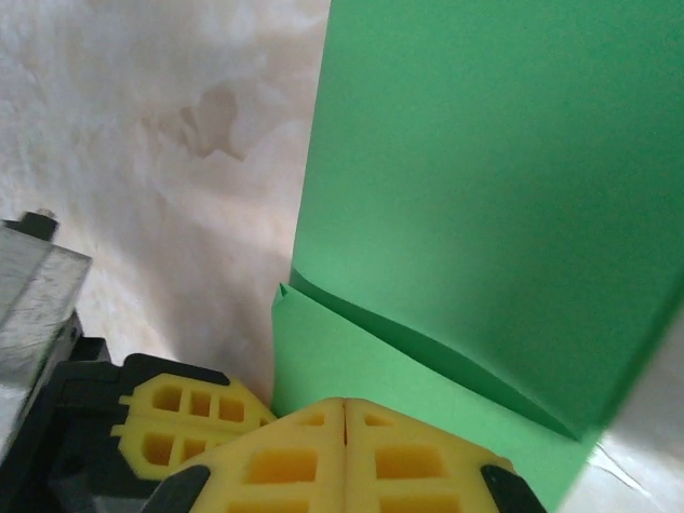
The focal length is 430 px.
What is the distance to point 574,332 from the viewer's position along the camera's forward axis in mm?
93

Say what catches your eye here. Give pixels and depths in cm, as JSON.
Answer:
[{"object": "paper", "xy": [482, 159], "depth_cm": 9.9}]

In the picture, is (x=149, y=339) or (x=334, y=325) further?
(x=149, y=339)

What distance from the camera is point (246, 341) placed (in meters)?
0.177

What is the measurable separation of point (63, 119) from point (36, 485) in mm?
234

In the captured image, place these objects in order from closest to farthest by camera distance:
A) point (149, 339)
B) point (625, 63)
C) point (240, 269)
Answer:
point (625, 63) → point (240, 269) → point (149, 339)

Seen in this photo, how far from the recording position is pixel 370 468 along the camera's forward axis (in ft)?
0.209

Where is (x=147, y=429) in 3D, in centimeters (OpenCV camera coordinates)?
(-6.4, 5.7, 13.7)

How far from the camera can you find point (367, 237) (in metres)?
0.126

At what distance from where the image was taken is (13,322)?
87 millimetres

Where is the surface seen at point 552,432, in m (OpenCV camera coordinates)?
(0.050, 0.042, 0.099)

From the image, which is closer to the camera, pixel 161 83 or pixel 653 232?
pixel 653 232

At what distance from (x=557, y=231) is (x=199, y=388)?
133 millimetres

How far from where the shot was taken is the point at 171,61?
0.579 feet

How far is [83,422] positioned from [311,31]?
0.465 ft

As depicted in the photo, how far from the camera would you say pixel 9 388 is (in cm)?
9.3

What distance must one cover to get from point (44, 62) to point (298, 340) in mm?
264

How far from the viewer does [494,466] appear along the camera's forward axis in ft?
0.208
